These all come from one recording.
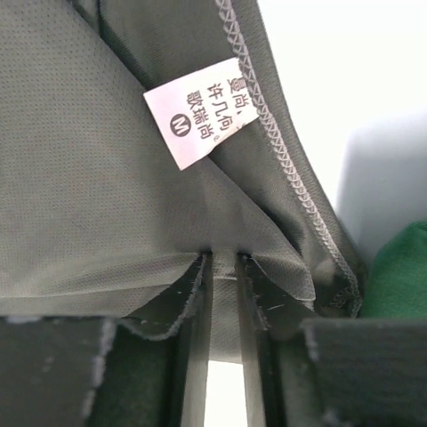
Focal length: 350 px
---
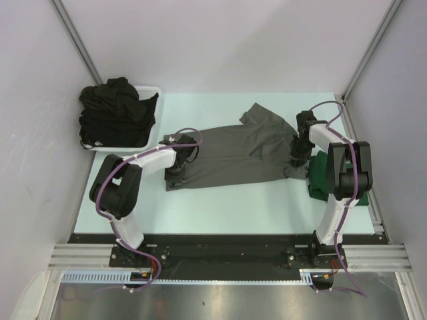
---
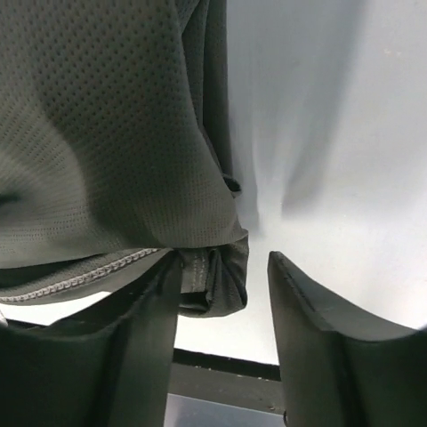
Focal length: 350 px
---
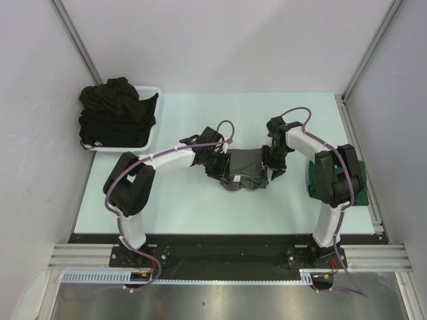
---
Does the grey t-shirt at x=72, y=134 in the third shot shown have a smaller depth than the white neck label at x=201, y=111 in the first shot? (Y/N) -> Y
